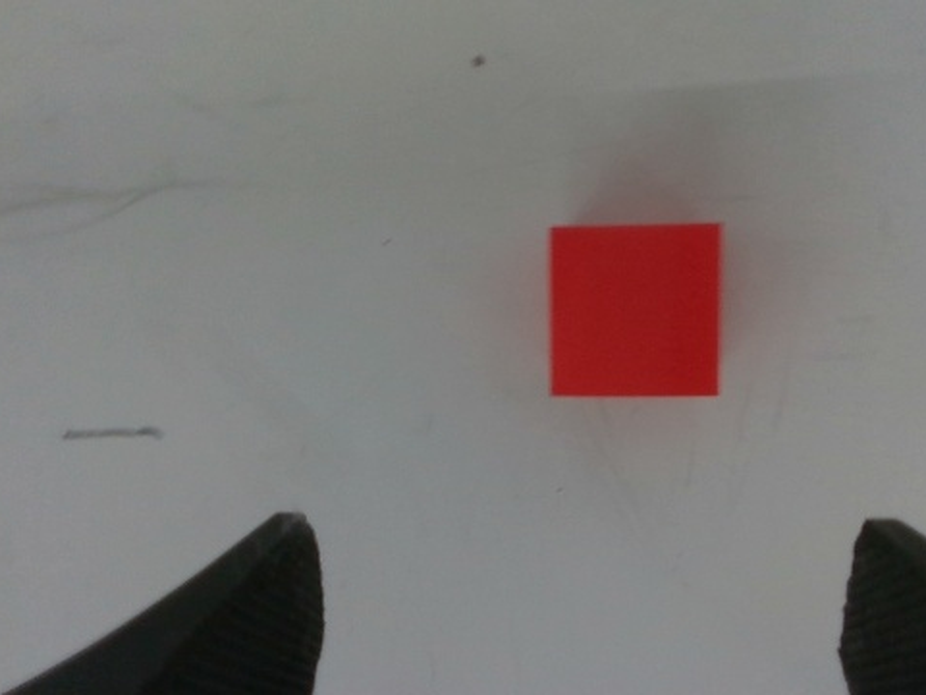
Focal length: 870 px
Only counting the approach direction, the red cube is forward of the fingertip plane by 13.9 cm.
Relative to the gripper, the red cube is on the right.
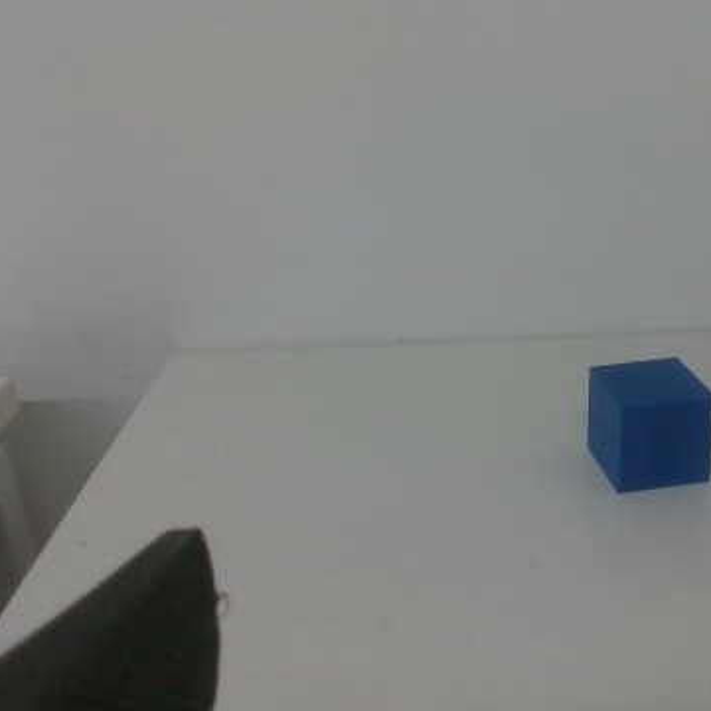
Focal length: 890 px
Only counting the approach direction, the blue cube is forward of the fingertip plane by 30.7 cm.
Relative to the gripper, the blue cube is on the right.
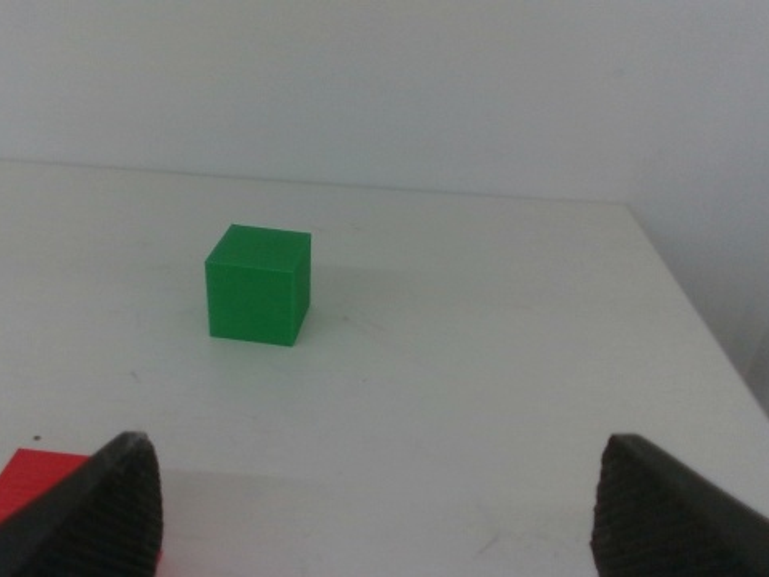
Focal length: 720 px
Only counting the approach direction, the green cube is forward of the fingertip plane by 27.1 cm.
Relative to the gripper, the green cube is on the left.
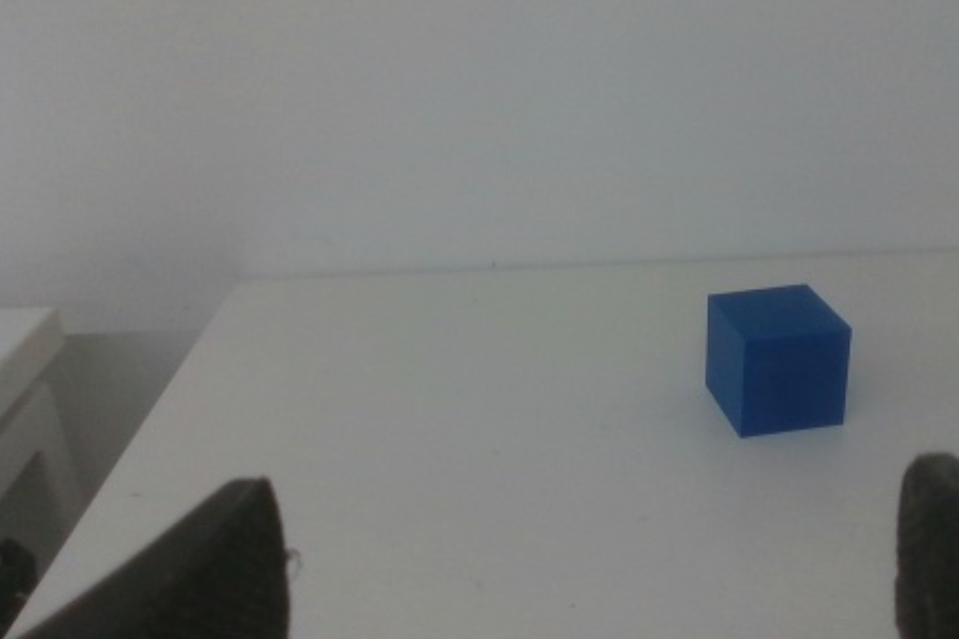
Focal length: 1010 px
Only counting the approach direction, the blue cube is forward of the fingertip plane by 30.6 cm.
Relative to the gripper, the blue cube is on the right.
